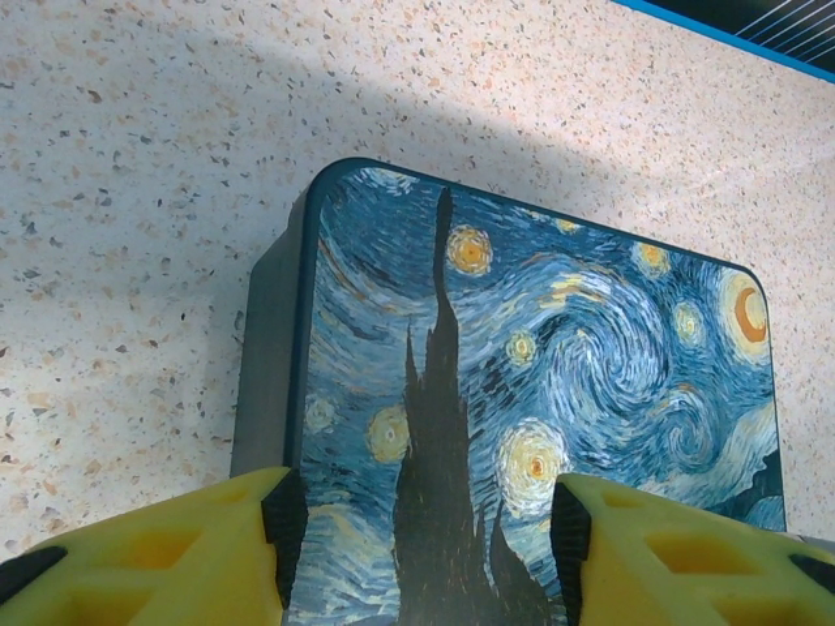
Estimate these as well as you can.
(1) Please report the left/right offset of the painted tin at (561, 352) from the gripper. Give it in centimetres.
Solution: 4 centimetres right
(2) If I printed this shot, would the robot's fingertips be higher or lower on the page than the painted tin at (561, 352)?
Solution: lower
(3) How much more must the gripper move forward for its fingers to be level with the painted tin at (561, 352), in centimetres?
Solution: around 5 centimetres
